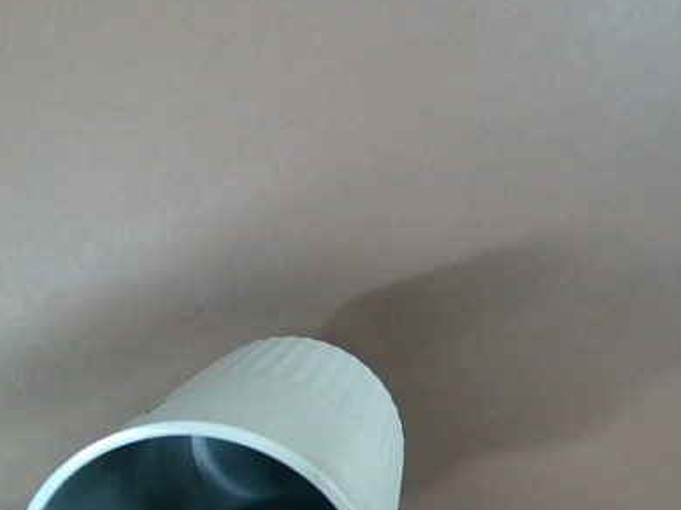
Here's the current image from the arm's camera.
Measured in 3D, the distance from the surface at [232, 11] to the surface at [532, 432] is 21 cm.
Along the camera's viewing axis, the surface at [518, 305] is 27 cm out.
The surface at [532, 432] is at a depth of 27 cm.
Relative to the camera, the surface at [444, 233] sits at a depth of 27 cm.
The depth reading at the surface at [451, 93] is 26 cm.
